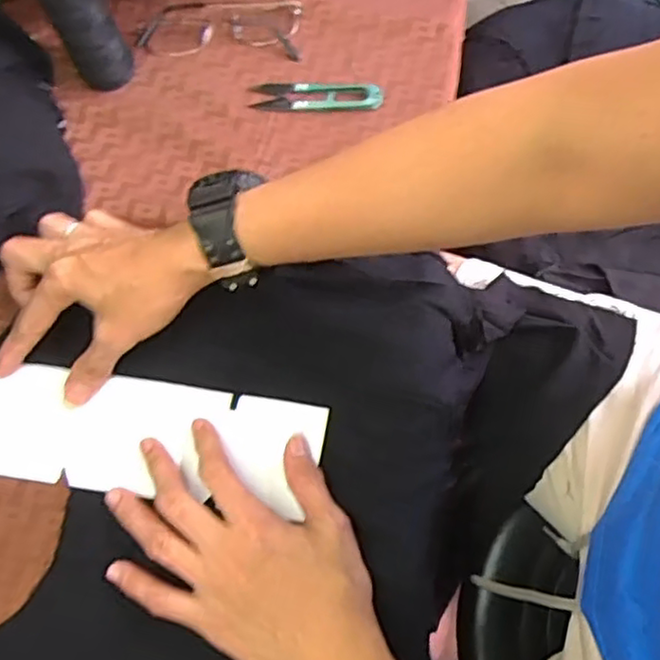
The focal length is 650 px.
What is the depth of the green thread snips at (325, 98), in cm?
50.3
